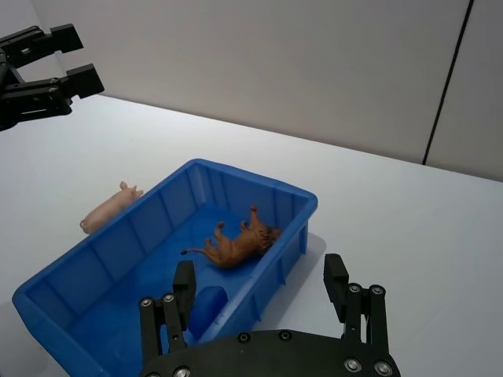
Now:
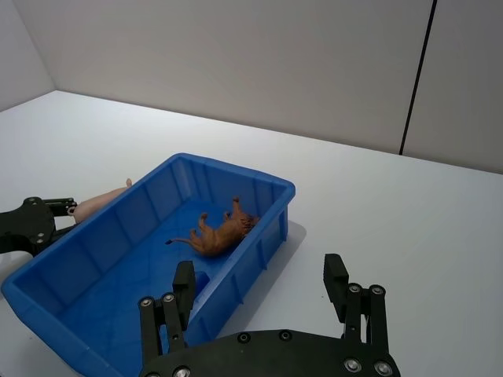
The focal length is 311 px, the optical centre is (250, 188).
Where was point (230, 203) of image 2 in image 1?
[248, 212]
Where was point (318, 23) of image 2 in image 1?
[342, 27]
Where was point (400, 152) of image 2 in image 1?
[423, 162]
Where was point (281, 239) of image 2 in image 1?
[300, 252]
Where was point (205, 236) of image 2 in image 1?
[222, 246]
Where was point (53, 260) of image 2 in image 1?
[66, 269]
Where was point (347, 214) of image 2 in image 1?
[369, 226]
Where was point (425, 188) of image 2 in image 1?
[451, 202]
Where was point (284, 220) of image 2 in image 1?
[304, 232]
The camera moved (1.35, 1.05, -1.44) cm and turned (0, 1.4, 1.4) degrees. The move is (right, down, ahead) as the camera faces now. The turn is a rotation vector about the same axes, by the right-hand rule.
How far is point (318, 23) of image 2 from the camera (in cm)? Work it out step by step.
Same point in image 1: (342, 27)
Lens distortion: small
Without the rotation = (342, 27) rotated by (0, -1.4, -1.4) degrees = (330, 26)
Parallax in x = 330 − 318 = 12 px
Pixels from centre = 330 − 250 = 80 px
Depth = (focal length × move right − pixels from centre × move ahead) ÷ parallax = (311 × 1.35 − 80 × (-1.44)) ÷ 12 = (419.85 − (-115.2)) ÷ 12 = 535.05 ÷ 12 = 44.6 cm
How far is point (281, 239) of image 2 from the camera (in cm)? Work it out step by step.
Same point in image 1: (300, 252)
Lens distortion: small
Without the rotation = (300, 252) rotated by (0, -1.4, -1.4) degrees = (294, 251)
Parallax in x = 294 − 281 = 13 px
Pixels from centre = 294 − 250 = 44 px
Depth = (focal length × move right − pixels from centre × move ahead) ÷ parallax = (311 × 1.35 − 44 × (-1.44)) ÷ 13 = (419.85 − (-63.36)) ÷ 13 = 483.21 ÷ 13 = 37.2 cm
